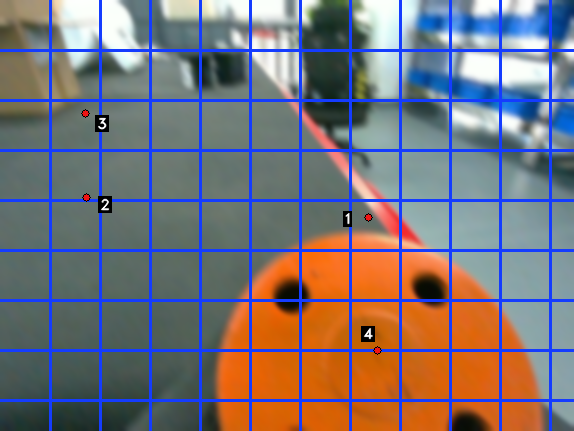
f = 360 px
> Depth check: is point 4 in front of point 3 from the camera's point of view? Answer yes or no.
yes
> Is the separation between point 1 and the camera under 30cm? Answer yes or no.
no
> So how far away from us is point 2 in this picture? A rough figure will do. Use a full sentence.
Point 2 sits 63cm from the camera.
